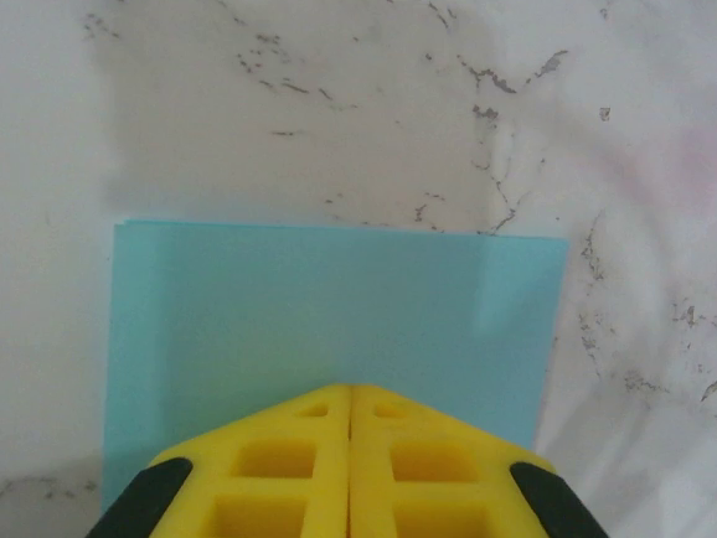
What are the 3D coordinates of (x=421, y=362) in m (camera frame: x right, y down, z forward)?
(0.013, 0.019, 0.100)

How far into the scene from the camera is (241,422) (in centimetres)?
7.4

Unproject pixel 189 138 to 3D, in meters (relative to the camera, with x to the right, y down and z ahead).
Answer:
(-0.024, -0.019, 0.068)

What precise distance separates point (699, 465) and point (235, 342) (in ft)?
0.658

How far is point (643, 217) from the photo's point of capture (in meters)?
0.134

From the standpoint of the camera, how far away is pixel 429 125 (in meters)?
0.090

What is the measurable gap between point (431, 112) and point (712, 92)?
10.4cm

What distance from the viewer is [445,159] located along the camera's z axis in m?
0.094

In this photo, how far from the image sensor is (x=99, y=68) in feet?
0.199

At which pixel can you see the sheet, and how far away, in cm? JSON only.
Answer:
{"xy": [323, 311], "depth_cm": 8.5}

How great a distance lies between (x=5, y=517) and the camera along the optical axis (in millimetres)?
66

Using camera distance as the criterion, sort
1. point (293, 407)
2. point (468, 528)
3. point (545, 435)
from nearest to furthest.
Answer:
point (468, 528) → point (293, 407) → point (545, 435)

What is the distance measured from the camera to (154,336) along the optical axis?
0.234 feet

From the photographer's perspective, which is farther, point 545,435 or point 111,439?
point 545,435

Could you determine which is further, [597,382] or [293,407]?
[597,382]

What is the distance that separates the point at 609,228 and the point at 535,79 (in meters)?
0.048

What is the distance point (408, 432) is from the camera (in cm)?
7.1

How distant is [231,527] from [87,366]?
3.0 centimetres
